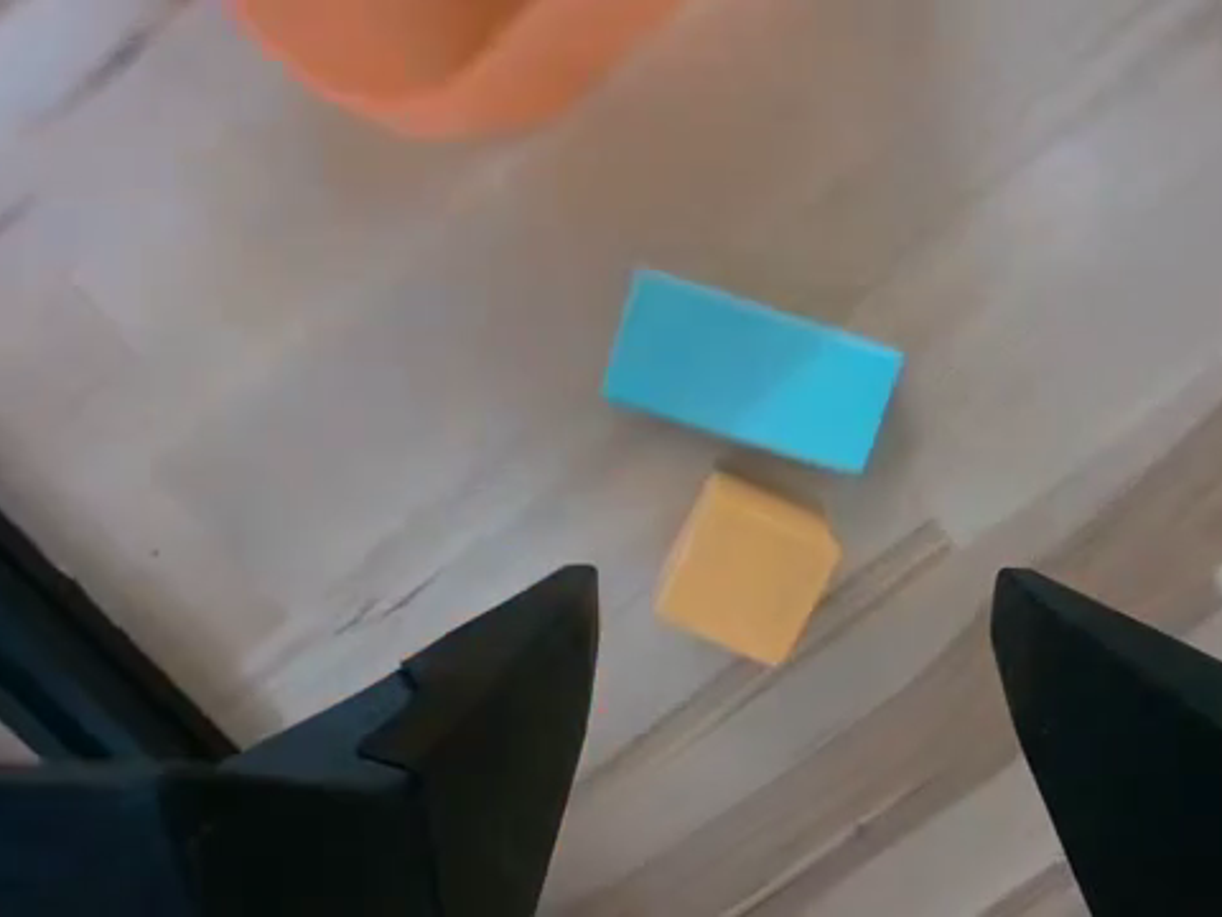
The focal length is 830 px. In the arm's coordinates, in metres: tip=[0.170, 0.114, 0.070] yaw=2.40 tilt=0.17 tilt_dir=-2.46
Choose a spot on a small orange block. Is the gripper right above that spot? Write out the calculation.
Small orange block: pixel (749, 566)
Spot straight below the gripper: (775, 495)
Offset right in the image ≈ -0.006 m
Offset up in the image ≈ -0.014 m
Image right, in the arm's axes = (cos(yaw), sin(yaw)) = (cos(2.40), sin(2.40)) = (-0.737, 0.675)
Image up, in the arm's axes = (-sin(yaw), cos(yaw)) = (-0.675, -0.737)
Move = offset right * image right + offset up * image up = -0.006 * (-0.737, 0.675) + (-0.014) * (-0.675, -0.737) = (0.014, 0.006) m
New position = tip + move = (0.170, 0.114) + (0.014, 0.006) = (0.184, 0.120) m
Length of the move = sqrt(0.014^2 + 0.006^2) = 0.015 m
Lined up (within 0.02 m)? 0.015 < 0.02, so yes
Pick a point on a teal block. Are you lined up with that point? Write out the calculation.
Teal block: pixel (752, 375)
Spot straight below the gripper: (775, 495)
Offset right in the image ≈ -0.005 m
Offset up in the image ≈ 0.026 m
Image right, in the arm's axes = (cos(yaw), sin(yaw)) = (cos(2.40), sin(2.40)) = (-0.737, 0.675)
Image up, in the arm's axes = (-sin(yaw), cos(yaw)) = (-0.675, -0.737)
Move = offset right * image right + offset up * image up = -0.005 * (-0.737, 0.675) + 0.026 * (-0.675, -0.737) = (-0.014, -0.023) m
New position = tip + move = (0.170, 0.114) + (-0.014, -0.023) = (0.156, 0.091) m
Length of the move = sqrt((-0.014)^2 + (-0.023)^2) = 0.027 m
Lined up (within 0.02 m)? 0.027 >= 0.02, so no
